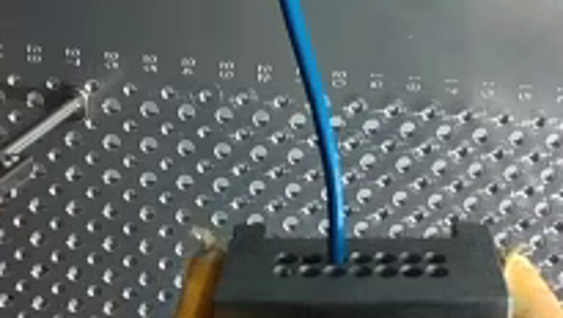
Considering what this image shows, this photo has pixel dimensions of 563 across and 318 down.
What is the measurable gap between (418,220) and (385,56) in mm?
96

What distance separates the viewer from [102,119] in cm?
45.4

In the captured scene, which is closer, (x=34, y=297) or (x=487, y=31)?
(x=487, y=31)

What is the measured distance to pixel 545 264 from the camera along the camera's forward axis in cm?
46.2

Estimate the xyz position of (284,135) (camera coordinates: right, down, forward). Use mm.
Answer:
(2, -13, 454)

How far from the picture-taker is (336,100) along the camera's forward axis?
0.442m

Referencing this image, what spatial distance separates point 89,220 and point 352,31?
0.181m

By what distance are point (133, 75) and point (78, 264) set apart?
116 millimetres

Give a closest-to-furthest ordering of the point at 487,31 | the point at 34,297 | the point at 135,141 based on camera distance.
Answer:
1. the point at 487,31
2. the point at 135,141
3. the point at 34,297

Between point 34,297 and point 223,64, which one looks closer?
point 223,64

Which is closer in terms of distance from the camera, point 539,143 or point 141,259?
point 539,143

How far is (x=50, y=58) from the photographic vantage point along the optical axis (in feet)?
1.463

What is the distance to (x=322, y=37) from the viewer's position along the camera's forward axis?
43.2 centimetres

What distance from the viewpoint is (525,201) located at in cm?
45.2

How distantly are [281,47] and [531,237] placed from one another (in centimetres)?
17.6

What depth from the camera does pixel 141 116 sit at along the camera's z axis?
45.2cm

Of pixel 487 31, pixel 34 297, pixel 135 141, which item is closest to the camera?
pixel 487 31

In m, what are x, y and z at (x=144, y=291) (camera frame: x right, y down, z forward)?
(-0.079, 0.077, 0.483)

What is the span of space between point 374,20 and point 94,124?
0.162 meters

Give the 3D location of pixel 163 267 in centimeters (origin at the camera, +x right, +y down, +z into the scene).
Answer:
(-6.7, 6.2, 47.9)

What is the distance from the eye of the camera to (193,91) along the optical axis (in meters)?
0.446

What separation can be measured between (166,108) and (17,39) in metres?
0.083

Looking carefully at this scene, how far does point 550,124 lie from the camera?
438mm
